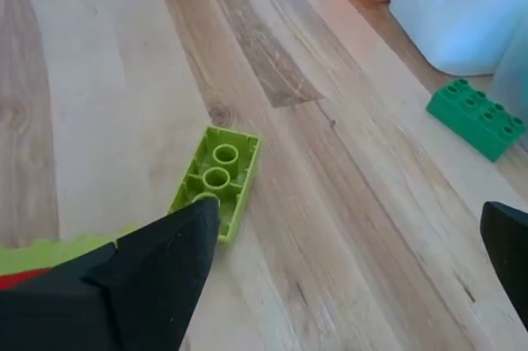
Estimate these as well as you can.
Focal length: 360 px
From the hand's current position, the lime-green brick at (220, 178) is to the left.
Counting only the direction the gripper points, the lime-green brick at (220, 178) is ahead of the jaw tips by 0.075 meters.
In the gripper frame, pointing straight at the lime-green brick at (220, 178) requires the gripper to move down.
